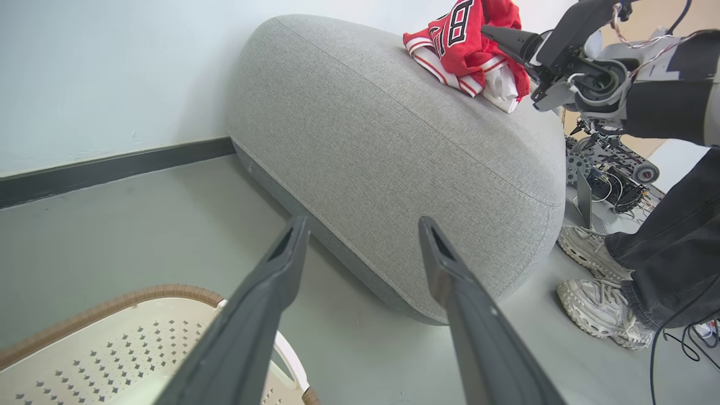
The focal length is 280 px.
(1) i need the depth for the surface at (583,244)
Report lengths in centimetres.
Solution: The surface at (583,244) sits about 93 centimetres away.
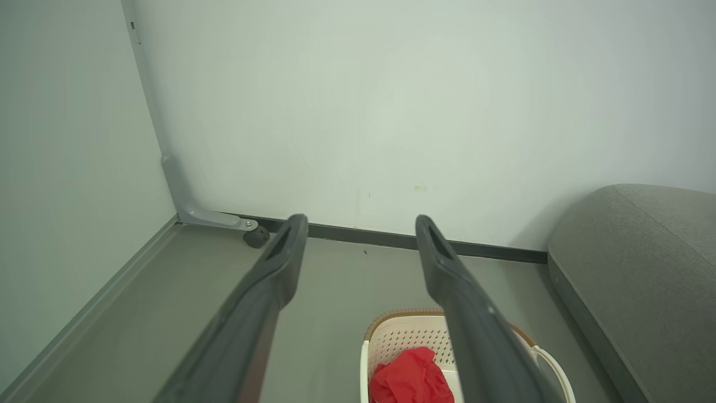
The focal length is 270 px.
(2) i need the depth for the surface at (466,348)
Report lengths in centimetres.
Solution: The surface at (466,348) sits about 7 centimetres away.
